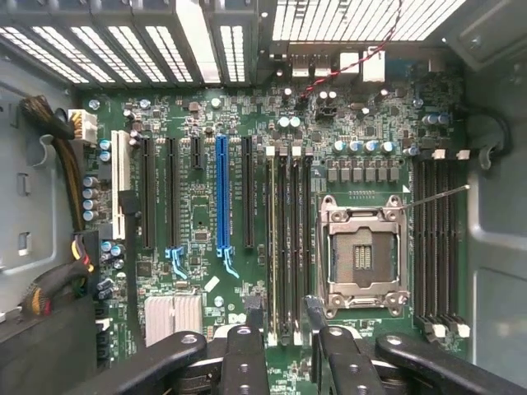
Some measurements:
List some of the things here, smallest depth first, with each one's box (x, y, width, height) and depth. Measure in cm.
- thin red wire: [301, 0, 102, 97]; 22.7 cm
- black power cable: [119, 190, 27, 161]; 24.8 cm
- blue expansion slot: [215, 135, 24, 143]; 25.7 cm
- black memory slot: [264, 160, 13, 172]; 25.9 cm
- black expansion slot: [140, 138, 16, 111]; 26.0 cm
- black expansion slot: [190, 136, 13, 34]; 26.1 cm
- black expansion slot: [166, 137, 14, 111]; 26.1 cm
- black power cable: [459, 105, 54, 53]; 26.1 cm
- black memory slot: [290, 158, 11, 167]; 26.3 cm
- black memory slot: [241, 137, 13, 111]; 26.5 cm
- black memory slot: [276, 151, 14, 193]; 26.9 cm
- black memory slot: [301, 156, 12, 140]; 26.9 cm
- green computer motherboard: [82, 72, 384, 321]; 27.0 cm
- black memory slot: [425, 161, 12, 156]; 27.1 cm
- silver CPU socket: [316, 195, 93, 123]; 27.1 cm
- black memory slot: [436, 161, 14, 154]; 27.1 cm
- black memory slot: [447, 161, 14, 154]; 27.2 cm

